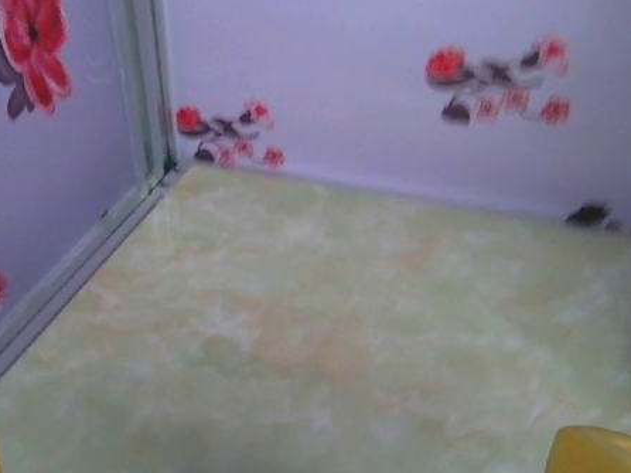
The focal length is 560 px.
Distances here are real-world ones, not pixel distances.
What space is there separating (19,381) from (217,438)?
0.398 feet

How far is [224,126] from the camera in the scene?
0.533m

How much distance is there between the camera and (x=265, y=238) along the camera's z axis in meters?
0.427

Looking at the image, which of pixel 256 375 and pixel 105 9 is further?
pixel 105 9

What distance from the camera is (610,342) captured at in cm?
36.0

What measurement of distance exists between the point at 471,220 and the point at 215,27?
0.894 ft

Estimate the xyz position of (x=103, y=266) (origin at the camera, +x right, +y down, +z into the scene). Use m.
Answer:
(-0.152, 0.022, 0.388)

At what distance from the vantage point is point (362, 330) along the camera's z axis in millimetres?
354

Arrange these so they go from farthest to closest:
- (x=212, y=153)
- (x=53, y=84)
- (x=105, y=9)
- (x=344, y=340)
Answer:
(x=212, y=153)
(x=105, y=9)
(x=53, y=84)
(x=344, y=340)

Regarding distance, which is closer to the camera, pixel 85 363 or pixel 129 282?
pixel 85 363

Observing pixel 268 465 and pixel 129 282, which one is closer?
pixel 268 465

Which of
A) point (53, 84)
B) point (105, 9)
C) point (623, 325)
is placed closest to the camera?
point (623, 325)

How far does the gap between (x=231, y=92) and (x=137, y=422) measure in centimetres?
32.4

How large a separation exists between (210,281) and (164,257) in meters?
0.045

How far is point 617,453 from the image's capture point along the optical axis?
82 millimetres

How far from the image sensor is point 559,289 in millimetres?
400

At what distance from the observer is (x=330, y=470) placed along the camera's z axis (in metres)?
0.273

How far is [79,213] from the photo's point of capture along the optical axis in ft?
1.518

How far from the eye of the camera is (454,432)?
0.298 metres

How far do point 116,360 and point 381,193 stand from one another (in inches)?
11.59

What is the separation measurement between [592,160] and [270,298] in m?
0.290

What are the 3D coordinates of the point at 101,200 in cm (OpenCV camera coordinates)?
(-19.5, -3.3, 49.0)

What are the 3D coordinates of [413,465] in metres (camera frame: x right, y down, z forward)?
(0.049, 0.114, 0.280)
